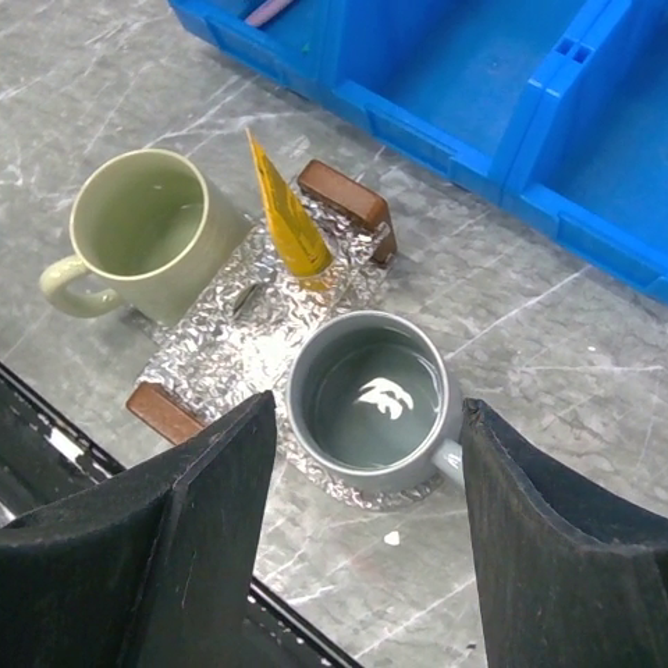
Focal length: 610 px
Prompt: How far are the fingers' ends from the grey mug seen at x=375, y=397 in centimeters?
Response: 26.5 centimetres

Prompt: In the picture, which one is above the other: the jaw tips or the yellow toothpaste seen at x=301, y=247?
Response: the yellow toothpaste seen at x=301, y=247

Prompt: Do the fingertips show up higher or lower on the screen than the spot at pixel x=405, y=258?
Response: lower

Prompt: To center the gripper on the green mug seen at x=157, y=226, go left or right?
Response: left

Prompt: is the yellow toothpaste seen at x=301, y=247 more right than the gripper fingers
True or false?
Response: false

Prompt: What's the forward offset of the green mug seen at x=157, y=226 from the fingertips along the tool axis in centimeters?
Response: 26.5 centimetres

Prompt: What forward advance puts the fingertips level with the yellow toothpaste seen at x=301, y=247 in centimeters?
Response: 17.3 centimetres

